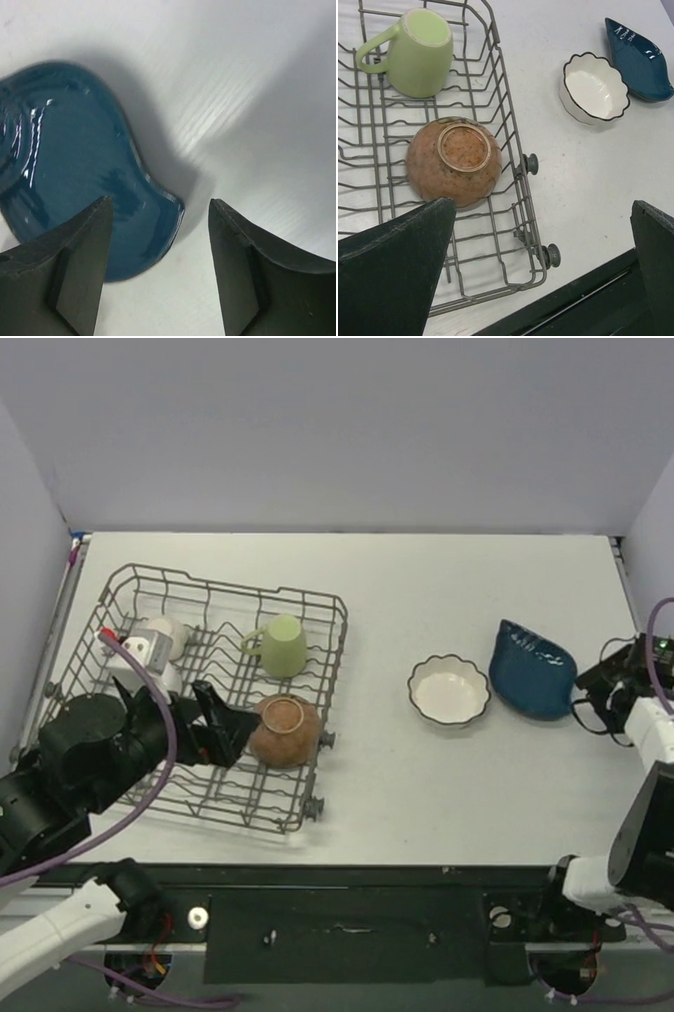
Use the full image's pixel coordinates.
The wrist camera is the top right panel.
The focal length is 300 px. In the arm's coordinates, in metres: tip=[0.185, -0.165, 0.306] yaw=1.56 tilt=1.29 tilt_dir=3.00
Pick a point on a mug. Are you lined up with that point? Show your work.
Mug: at (416, 52)
Spot straight below the gripper: (453, 258)
Error right in the picture ≈ -0.087 m
Error up in the picture ≈ 0.229 m
Picture right, in the arm's axes = (cos(yaw), sin(yaw)) = (cos(1.56), sin(1.56)) = (0.011, 1.000)
Picture up, in the arm's axes = (-sin(yaw), cos(yaw)) = (-1.000, 0.011)
Move = error right × picture right + error up × picture up = -0.087 × (0.011, 1.000) + 0.229 × (-1.000, 0.011) = (-0.230, -0.084) m
Target = tip + move = (0.185, -0.165) + (-0.230, -0.084) = (-0.045, -0.249) m
Distance to move = √((-0.230)² + (-0.084)²) = 0.245 m
Lined up (within 0.02 m)? 0.245 ≥ 0.02, so no
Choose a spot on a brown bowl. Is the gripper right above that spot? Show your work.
Brown bowl: at (454, 162)
Spot straight below the gripper: (453, 258)
Error right in the picture ≈ -0.022 m
Error up in the picture ≈ 0.105 m
Picture right, in the arm's axes = (cos(yaw), sin(yaw)) = (cos(1.56), sin(1.56)) = (0.011, 1.000)
Picture up, in the arm's axes = (-sin(yaw), cos(yaw)) = (-1.000, 0.011)
Move = error right × picture right + error up × picture up = -0.022 × (0.011, 1.000) + 0.105 × (-1.000, 0.011) = (-0.105, -0.021) m
Target = tip + move = (0.185, -0.165) + (-0.105, -0.021) = (0.080, -0.186) m
Distance to move = √((-0.105)² + (-0.021)²) = 0.107 m
Lined up (within 0.02 m)? 0.107 ≥ 0.02, so no
